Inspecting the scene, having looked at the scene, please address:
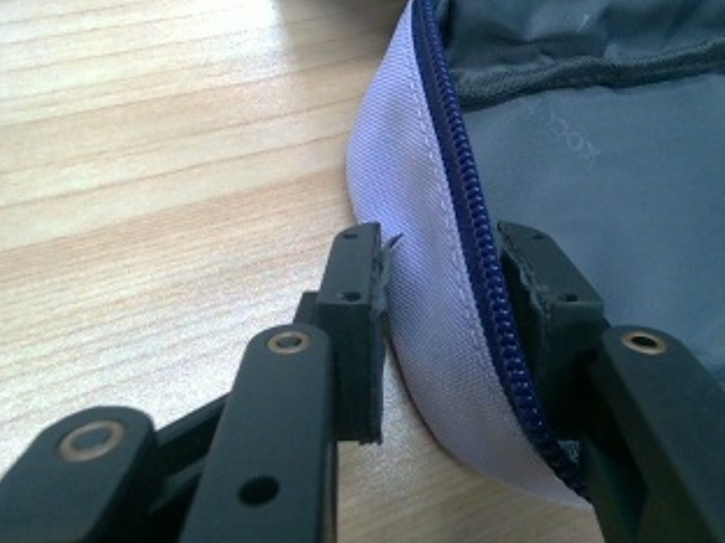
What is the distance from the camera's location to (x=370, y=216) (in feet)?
0.33

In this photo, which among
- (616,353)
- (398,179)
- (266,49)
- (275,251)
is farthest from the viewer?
(266,49)

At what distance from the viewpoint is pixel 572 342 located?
0.07 metres

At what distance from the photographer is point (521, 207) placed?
0.11 m

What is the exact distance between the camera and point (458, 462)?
101 mm

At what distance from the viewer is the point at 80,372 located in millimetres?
103

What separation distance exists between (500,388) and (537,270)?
2.0 cm

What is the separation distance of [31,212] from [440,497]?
105 millimetres

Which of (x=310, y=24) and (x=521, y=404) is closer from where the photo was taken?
(x=521, y=404)

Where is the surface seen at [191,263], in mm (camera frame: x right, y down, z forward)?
(-37, -2, 113)

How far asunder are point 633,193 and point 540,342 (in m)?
0.06

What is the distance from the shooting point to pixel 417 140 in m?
0.08

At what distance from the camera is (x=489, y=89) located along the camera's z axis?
12.1 centimetres

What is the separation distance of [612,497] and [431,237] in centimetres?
4.5

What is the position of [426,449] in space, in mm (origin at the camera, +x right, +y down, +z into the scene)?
(13, 36, 101)

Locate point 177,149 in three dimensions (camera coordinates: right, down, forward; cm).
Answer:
(-4.4, -2.9, 12.4)

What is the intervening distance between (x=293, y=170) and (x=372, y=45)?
48mm

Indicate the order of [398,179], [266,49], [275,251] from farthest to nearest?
[266,49], [275,251], [398,179]

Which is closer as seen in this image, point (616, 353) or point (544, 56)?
point (616, 353)

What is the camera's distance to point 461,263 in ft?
0.25

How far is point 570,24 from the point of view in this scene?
0.12 m

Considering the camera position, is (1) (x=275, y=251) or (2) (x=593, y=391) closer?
(2) (x=593, y=391)

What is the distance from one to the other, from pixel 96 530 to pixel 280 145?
9.7cm
